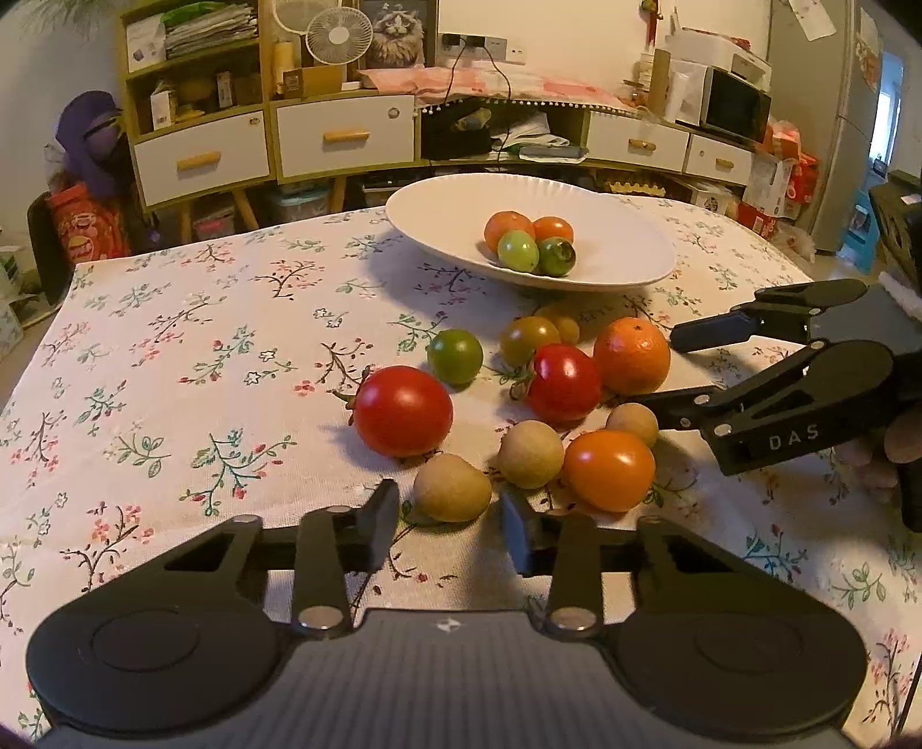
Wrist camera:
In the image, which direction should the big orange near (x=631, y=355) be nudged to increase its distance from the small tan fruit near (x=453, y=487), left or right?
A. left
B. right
B
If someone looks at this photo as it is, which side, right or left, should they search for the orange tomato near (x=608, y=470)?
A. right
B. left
A
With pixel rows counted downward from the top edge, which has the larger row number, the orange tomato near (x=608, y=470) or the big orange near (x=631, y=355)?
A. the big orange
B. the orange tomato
B
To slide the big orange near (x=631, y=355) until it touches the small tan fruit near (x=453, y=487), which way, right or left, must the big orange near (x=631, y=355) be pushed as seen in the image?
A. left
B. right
A
